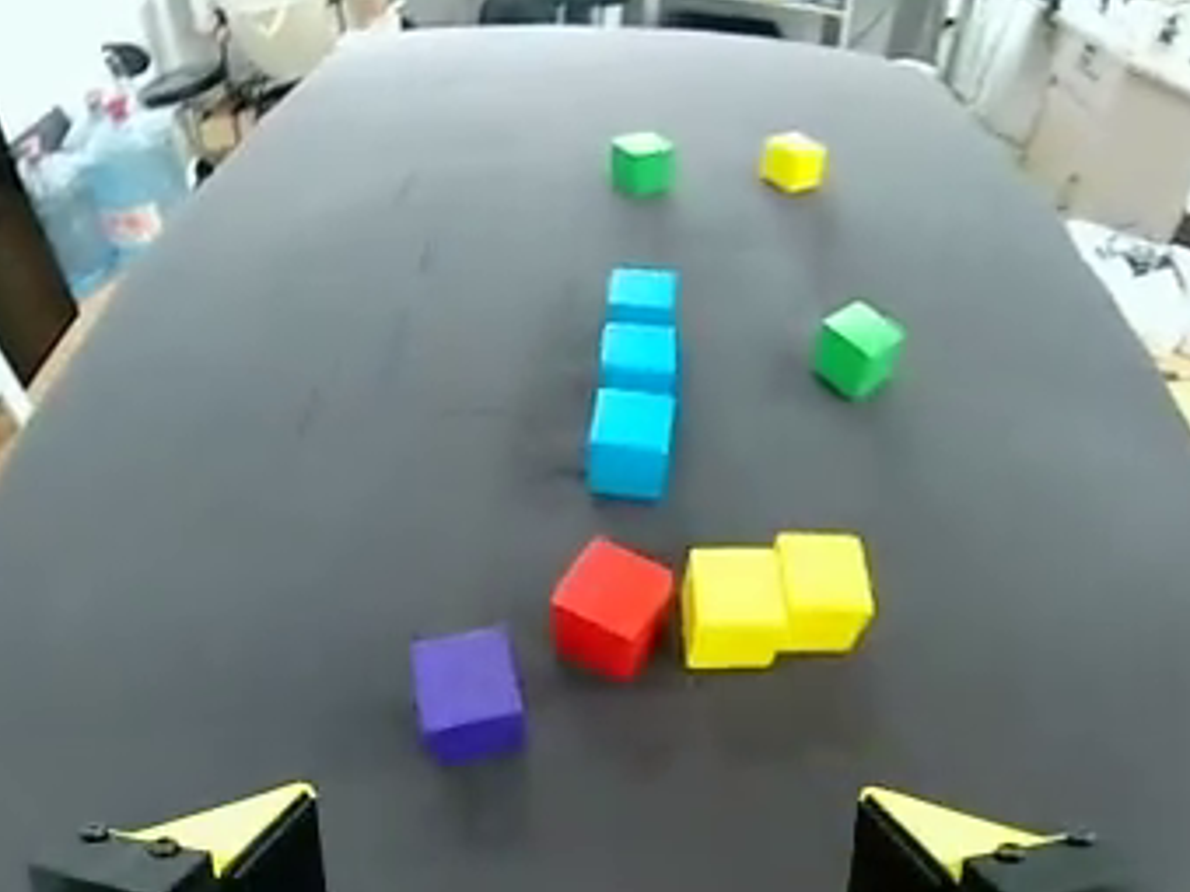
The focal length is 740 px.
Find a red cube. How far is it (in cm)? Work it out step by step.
Location: (614, 592)
Opposite edges: (581, 663), (636, 554)
Size in pixels = √((636 − 581)² + (663 − 554)²) = 122 px
True size ≈ 4.1 cm
Distance = focal length × true size / size in pixels = 740 × 4.1 / 122 = 24.9 cm
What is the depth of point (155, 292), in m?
0.393
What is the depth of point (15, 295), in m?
1.351
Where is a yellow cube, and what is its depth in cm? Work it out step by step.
Location: (733, 585)
Opposite edges: (733, 550), (733, 666)
Size in pixels = 666 − 550 = 116 px
True size ≈ 3.9 cm
Distance = focal length × true size / size in pixels = 740 × 3.9 / 116 = 24.9 cm
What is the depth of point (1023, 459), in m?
0.313
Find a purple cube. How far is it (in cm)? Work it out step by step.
Location: (467, 673)
Opposite edges: (456, 636), (480, 756)
Size in pixels = √((480 − 456)² + (756 − 636)²) = 122 px
True size ≈ 3.9 cm
Distance = focal length × true size / size in pixels = 740 × 3.9 / 122 = 23.7 cm
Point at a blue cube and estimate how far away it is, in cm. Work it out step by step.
Location: (631, 428)
Opposite edges: (624, 498), (635, 394)
Size in pixels = √((635 − 624)² + (498 − 394)²) = 105 px
True size ≈ 4.1 cm
Distance = focal length × true size / size in pixels = 740 × 4.1 / 105 = 28.9 cm
